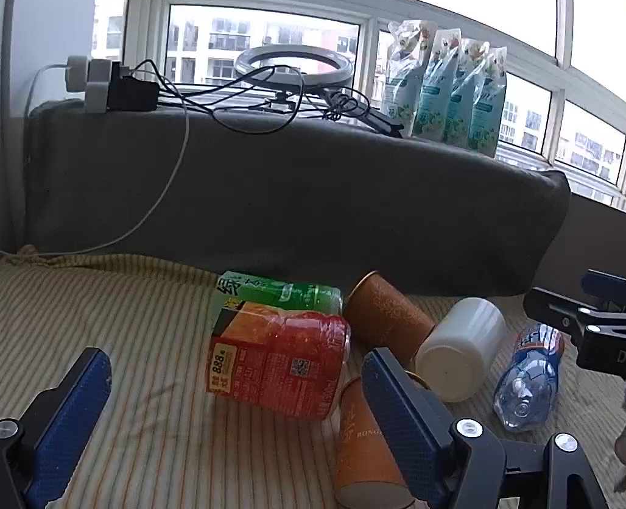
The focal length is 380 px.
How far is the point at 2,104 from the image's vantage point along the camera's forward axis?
349 mm

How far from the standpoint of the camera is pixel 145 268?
0.43 metres

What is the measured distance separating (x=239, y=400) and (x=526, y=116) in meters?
1.55

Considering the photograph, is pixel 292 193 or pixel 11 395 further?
pixel 292 193

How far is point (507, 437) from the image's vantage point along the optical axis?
11.14 inches

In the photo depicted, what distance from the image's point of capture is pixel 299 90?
626 mm

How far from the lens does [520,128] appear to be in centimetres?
131.0

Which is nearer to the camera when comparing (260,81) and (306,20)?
(260,81)

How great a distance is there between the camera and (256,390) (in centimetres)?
24.4

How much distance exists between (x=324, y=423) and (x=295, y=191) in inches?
10.95

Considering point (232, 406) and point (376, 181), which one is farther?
point (376, 181)

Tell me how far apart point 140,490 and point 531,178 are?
0.62m

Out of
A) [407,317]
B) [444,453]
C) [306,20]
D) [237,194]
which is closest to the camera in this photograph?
[444,453]

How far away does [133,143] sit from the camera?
1.310ft

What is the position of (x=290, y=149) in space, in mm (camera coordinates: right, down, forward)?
(-25, -125, 437)

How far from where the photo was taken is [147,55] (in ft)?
3.13

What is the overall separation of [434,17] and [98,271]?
1.27m

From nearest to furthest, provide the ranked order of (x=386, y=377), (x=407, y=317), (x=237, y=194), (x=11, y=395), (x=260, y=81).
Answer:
(x=386, y=377) → (x=11, y=395) → (x=407, y=317) → (x=237, y=194) → (x=260, y=81)

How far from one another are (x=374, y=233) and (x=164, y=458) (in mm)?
376

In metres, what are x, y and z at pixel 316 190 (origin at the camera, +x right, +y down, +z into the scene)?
(0.006, -0.079, 0.463)

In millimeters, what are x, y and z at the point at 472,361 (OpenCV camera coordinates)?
(140, 89, 293)

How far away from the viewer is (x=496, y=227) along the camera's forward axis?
20.95 inches

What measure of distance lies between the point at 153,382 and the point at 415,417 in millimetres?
255
